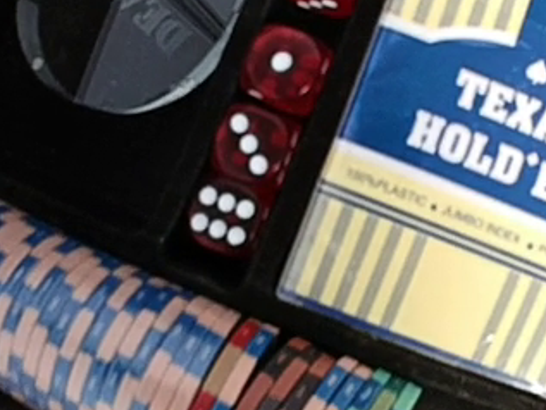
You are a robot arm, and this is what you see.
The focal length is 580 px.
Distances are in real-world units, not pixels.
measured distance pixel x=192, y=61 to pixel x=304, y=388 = 76 mm.
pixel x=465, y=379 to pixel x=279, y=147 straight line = 62 mm.
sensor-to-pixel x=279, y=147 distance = 121 mm.
